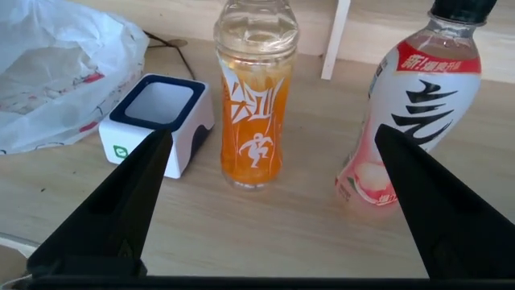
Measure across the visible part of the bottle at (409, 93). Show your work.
Real span ≈ 6.4 cm
Opposite edges: (377, 68), (453, 126)
Span in the image = √((453 - 377)² + (126 - 68)²) = 96 px
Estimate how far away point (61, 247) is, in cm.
6.5
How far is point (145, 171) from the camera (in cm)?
9.2
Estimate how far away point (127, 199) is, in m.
0.08
